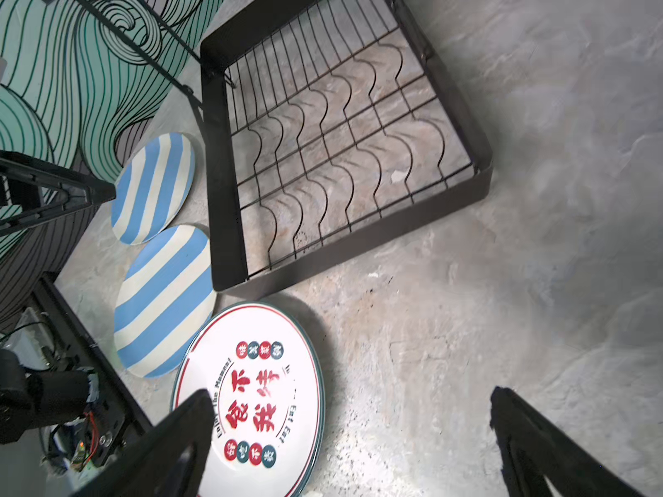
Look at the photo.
Find the real distance, not the image one, between pixel (597,380) and pixel (126,247). A rough figure will do.
Answer:
0.64 m
Find the real distance, not the image one, between pixel (598,247) and pixel (177,137). A rough figure will do.
Answer:
0.61 m
Find the real distance, not the image one, between pixel (143,279) and pixel (555,434). A rough figure will do.
Answer:
0.52 m
Judging by depth only, is pixel (597,380) nearer to the viewer than pixel (126,247)? (yes/no)
Answer:
yes
i need the depth for pixel (598,247)
A rough figure will do.
Answer:
0.23 m
